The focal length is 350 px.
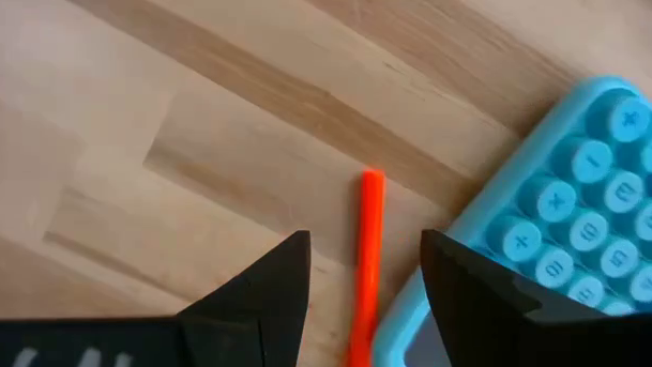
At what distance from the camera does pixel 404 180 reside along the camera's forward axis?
0.477 ft

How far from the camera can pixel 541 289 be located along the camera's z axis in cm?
6.6

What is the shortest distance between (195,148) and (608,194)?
0.160 meters

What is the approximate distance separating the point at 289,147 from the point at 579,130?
0.109 m

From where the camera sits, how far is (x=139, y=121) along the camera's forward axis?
0.135 metres

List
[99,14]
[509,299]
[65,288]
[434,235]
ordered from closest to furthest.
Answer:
1. [509,299]
2. [434,235]
3. [99,14]
4. [65,288]

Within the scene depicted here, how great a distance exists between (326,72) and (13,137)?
12.1 cm

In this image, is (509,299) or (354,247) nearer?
(509,299)

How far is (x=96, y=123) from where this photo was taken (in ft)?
0.439

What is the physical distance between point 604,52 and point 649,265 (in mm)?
89

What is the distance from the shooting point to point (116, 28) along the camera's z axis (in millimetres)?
127

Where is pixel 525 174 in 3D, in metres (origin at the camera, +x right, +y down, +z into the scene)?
(0.076, -0.003, 0.128)

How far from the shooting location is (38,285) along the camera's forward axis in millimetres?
146

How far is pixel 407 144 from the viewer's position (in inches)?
5.60

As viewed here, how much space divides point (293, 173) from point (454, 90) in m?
0.074

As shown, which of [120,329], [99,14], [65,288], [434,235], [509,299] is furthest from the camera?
[65,288]

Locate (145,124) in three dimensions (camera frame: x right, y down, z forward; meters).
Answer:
(-0.069, -0.023, 0.135)

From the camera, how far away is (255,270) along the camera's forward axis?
7.6cm

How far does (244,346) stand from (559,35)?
0.528ft

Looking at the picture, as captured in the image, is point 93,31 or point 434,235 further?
point 93,31

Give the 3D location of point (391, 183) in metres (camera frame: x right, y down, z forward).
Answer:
(0.028, 0.000, 0.145)

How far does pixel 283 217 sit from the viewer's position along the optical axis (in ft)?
0.478

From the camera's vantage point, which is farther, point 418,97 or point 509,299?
point 418,97
